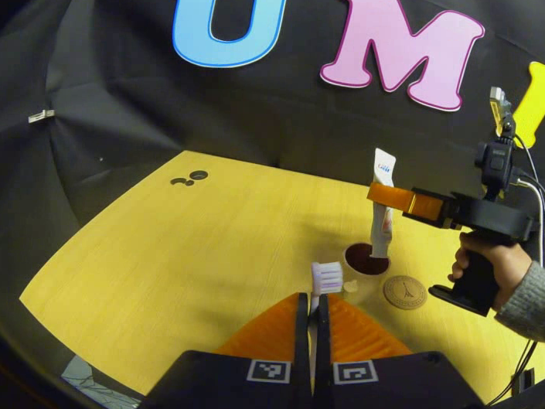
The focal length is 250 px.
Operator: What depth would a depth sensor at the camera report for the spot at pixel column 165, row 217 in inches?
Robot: 20.5 inches
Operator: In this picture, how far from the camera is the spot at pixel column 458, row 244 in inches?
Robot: 19.7 inches
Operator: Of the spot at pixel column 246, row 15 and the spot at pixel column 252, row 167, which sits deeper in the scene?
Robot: the spot at pixel column 252, row 167
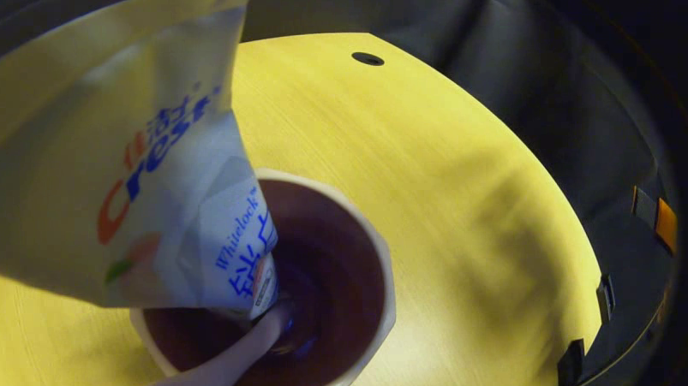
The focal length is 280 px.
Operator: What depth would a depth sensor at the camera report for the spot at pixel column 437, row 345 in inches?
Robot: 7.4 inches
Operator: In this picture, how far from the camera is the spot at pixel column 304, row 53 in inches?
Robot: 15.5 inches
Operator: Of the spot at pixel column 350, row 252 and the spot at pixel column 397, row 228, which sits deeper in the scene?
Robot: the spot at pixel column 397, row 228
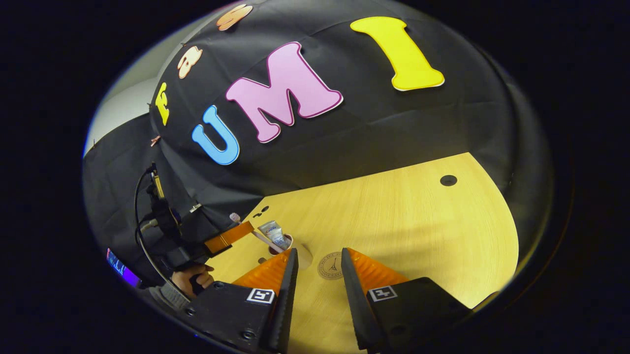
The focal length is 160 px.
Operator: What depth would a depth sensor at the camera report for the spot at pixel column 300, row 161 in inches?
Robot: 23.7 inches
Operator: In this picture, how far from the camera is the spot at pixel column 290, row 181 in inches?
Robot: 28.3 inches
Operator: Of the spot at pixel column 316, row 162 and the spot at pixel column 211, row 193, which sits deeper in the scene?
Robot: the spot at pixel column 211, row 193
